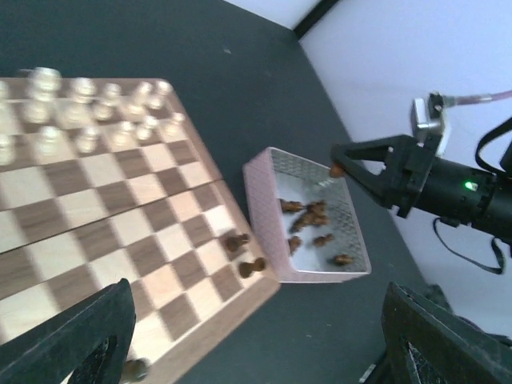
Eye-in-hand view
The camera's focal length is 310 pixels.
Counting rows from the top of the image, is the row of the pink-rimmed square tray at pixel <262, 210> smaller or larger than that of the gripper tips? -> The row number is smaller for the pink-rimmed square tray at pixel <262, 210>.
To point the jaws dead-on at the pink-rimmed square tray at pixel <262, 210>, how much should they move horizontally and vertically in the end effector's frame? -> Move the gripper 0.2 centimeters right and 11.9 centimeters down.
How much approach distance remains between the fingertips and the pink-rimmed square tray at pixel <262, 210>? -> Looks like 27.8 centimeters.
